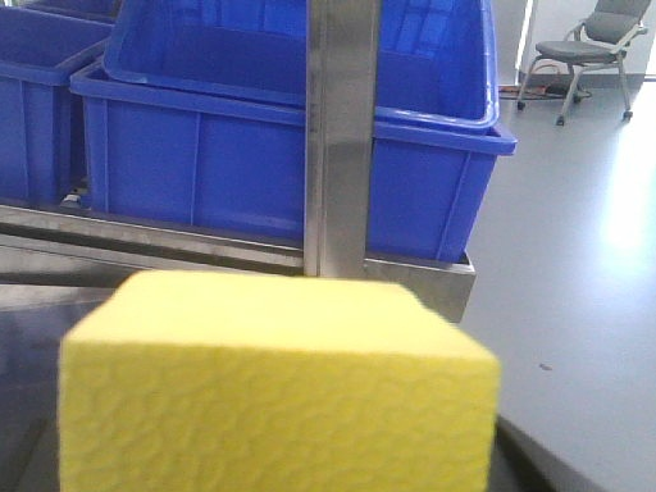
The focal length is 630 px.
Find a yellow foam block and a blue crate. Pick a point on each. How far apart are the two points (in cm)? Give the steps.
Yellow foam block: at (274, 438), depth ≈ 8.1 cm
Blue crate: at (204, 160), depth ≈ 70.9 cm
Gap in the image plane ≈ 17.4 cm
Depth gap = 70.9 − 8.1 = 62.8 cm
Distance = √(gap in the image plane² + depth gap²) = √(17.4² + 62.8²) = 65.2 cm
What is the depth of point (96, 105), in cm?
68.5
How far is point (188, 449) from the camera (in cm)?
8.1
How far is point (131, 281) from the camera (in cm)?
10.6
